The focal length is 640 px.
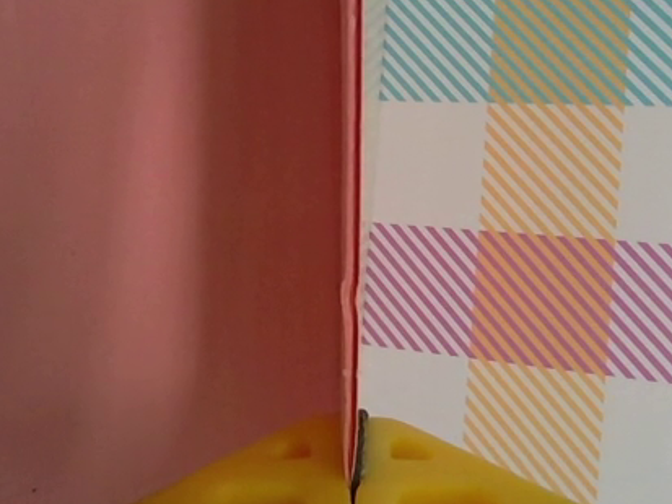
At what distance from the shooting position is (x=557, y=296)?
1.387 feet

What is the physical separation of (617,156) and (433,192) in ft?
0.400

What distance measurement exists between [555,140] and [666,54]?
8.6 centimetres

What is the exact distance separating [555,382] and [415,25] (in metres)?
0.264

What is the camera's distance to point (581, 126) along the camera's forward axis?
414 millimetres

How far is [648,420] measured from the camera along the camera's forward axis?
408mm

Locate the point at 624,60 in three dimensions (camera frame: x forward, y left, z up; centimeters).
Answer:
(40.5, -18.7, 12.4)

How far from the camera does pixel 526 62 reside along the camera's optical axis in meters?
0.424

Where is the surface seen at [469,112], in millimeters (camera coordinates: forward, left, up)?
(436, -92, 96)

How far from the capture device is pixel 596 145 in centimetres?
41.2

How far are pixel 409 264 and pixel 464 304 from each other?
47 millimetres

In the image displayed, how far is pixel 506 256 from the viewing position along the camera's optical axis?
43.2 cm

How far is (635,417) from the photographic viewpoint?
410 mm

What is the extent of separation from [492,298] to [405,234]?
0.241ft

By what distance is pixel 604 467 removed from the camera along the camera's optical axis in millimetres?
417

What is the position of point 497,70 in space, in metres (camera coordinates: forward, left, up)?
(0.430, -0.110, 0.124)

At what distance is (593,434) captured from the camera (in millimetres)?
419

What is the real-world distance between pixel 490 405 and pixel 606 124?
202 millimetres
